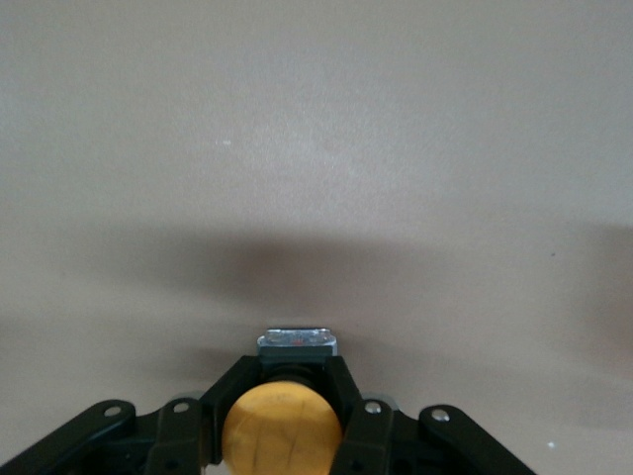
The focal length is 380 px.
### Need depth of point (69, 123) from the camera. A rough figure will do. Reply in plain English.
Along the camera's viewing axis, point (69, 123) is 18 cm out.

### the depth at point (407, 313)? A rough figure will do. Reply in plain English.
Measured from the camera, point (407, 313) is 20 cm away.

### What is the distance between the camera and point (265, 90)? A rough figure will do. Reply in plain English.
The range from the camera to point (265, 90) is 19 cm.

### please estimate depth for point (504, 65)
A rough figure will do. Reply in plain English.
By my estimate, point (504, 65) is 19 cm from the camera.

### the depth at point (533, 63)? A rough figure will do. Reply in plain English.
The camera depth at point (533, 63) is 19 cm.

